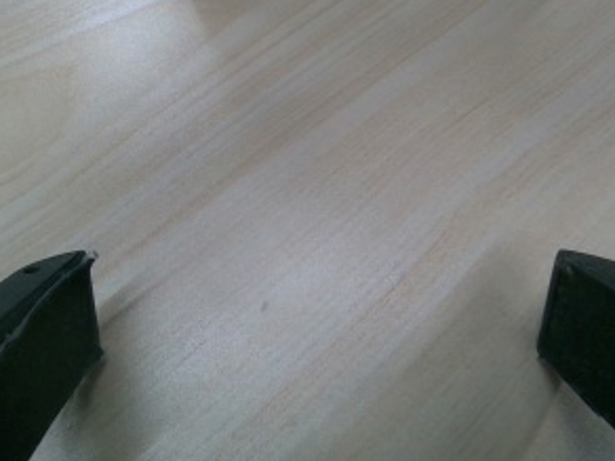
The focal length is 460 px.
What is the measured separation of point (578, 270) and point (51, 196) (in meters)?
0.116

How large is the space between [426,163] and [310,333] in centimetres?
5.6

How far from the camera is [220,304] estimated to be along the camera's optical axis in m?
0.101

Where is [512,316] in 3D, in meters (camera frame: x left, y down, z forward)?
(-0.046, 0.019, 0.105)

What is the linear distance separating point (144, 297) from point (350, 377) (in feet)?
0.160

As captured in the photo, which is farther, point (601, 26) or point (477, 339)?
point (601, 26)

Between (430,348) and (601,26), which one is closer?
(430,348)

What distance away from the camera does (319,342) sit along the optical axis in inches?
3.92

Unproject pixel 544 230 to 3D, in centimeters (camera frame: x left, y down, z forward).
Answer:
(-5.8, 0.0, 11.6)

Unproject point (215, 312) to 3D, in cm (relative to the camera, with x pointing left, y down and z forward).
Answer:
(2.1, 1.8, 10.1)

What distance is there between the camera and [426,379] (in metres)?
0.098

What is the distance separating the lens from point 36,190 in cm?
11.1

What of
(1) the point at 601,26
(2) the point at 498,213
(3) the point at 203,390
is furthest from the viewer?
(1) the point at 601,26

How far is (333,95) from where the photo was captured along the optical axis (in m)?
0.132

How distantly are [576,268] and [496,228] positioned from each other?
0.034 meters

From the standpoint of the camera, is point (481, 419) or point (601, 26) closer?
point (481, 419)

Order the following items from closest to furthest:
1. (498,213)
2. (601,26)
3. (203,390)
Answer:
(203,390) < (498,213) < (601,26)

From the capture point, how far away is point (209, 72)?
0.133 m

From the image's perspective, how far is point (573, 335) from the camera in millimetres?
84

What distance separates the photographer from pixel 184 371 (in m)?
0.094

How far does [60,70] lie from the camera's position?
130mm

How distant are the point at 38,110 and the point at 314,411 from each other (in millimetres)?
109
